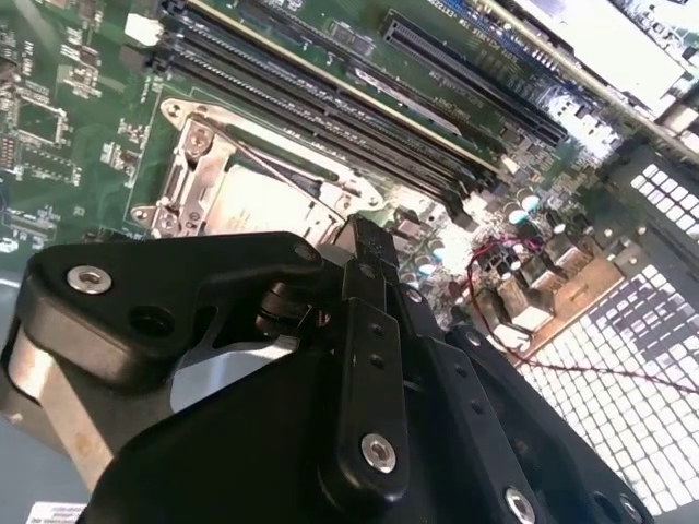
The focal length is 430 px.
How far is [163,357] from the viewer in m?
0.066

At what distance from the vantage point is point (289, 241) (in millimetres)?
111

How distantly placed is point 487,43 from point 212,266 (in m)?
0.140

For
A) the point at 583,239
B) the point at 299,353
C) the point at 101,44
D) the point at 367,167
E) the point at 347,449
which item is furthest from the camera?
the point at 583,239

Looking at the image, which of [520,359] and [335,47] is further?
[520,359]

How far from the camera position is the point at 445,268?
23.9 cm

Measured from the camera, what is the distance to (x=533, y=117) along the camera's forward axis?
0.176 m

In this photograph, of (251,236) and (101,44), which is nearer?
(251,236)

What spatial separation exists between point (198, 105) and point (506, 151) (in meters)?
0.133

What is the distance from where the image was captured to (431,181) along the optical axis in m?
0.199

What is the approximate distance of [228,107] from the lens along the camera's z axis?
17.2 centimetres

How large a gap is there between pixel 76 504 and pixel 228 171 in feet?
0.476

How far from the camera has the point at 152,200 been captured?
197 millimetres

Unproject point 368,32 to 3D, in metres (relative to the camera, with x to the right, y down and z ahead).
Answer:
(0.007, -0.085, 0.158)

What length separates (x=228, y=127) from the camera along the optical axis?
176mm

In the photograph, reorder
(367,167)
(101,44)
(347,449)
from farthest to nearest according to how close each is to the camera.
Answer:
1. (367,167)
2. (101,44)
3. (347,449)

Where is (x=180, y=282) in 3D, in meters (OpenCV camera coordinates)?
(-0.031, 0.004, 0.080)

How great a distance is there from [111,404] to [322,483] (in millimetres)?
34

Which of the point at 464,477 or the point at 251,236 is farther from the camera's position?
the point at 251,236

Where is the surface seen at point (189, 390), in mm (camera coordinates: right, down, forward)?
(-82, 67, 222)

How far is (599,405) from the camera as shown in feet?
0.646

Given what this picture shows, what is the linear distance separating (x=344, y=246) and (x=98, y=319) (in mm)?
87

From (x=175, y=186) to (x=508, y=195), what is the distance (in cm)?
15.5
